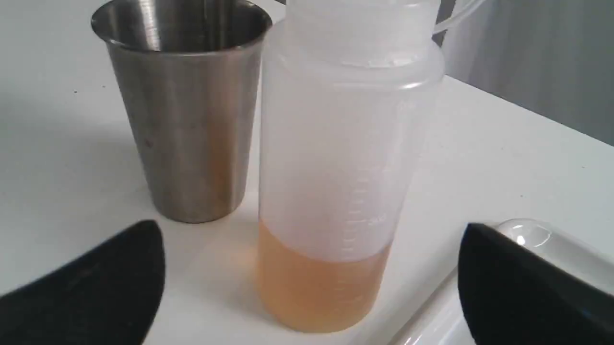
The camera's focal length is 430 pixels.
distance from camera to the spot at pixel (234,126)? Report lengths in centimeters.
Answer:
approx. 23.2 cm
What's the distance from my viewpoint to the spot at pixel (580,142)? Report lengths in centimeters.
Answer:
approx. 40.9 cm
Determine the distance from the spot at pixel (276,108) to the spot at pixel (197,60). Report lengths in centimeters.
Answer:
approx. 5.7 cm
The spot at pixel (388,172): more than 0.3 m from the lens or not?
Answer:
no
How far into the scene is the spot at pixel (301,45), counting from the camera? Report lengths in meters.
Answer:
approx. 0.144 m
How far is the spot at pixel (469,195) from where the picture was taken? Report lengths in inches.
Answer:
approx. 12.9 in
